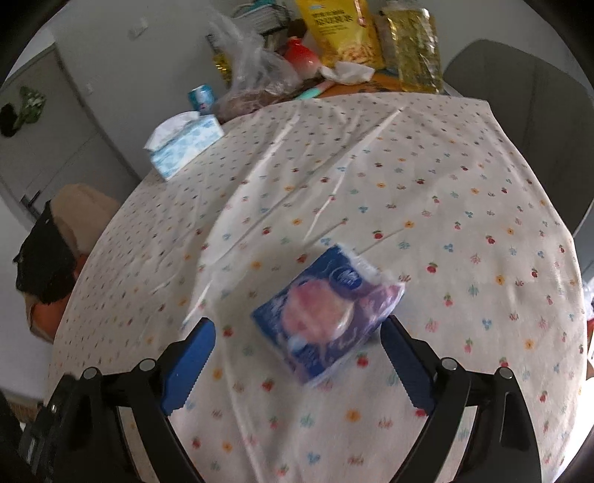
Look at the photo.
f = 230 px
The point at 408,379 appears at a camera distance of 8 cm.
In this image, the depth of the point at 169,259 is roughly 21 cm.
The point at 355,270 has a depth from the camera of 12 cm.
Judging by eye, the point at 118,221 is 34 cm from the camera.
When the point at 125,362 and the point at 341,342 are compared by distance to the camera, the closer is the point at 341,342.
